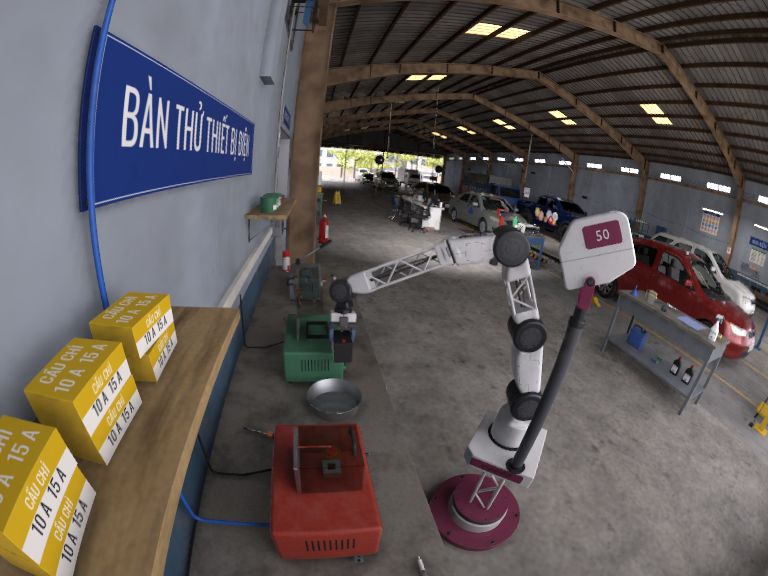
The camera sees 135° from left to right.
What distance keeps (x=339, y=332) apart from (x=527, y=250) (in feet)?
2.496

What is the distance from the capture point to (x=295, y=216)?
482.6 cm

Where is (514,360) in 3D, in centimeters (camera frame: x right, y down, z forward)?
(50.7, 28.2, 117.5)

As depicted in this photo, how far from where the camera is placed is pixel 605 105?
992.0 centimetres

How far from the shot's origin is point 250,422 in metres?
1.088

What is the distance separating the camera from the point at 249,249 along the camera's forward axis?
184.9 centimetres

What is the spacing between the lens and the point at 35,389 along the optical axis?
17.1 centimetres

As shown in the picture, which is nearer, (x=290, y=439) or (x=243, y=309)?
(x=290, y=439)

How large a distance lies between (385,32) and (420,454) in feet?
29.457

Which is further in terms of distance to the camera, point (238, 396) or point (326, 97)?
point (326, 97)

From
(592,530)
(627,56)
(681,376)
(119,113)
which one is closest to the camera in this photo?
(119,113)

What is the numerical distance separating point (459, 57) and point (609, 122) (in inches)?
340.33

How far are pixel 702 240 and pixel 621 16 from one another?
11.901m

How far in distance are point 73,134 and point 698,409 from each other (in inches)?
188.21

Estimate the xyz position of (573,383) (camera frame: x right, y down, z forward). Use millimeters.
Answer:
(1970, 993, 2888)

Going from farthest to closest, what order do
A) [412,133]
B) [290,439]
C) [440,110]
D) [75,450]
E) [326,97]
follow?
[412,133], [440,110], [326,97], [290,439], [75,450]

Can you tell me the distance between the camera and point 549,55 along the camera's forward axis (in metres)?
7.966

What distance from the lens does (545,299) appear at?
522.6 centimetres

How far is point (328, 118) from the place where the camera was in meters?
19.889

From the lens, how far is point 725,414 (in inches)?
82.31

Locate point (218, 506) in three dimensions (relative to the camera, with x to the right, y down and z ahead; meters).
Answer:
(-0.490, 0.647, 0.724)

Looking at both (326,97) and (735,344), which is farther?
(326,97)

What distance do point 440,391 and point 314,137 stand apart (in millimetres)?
3912
